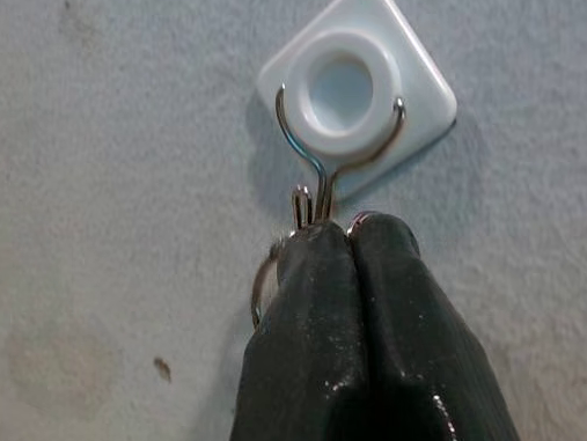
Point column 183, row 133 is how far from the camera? 146 mm
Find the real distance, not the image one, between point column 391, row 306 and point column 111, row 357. 145 mm
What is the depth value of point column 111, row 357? 181 mm
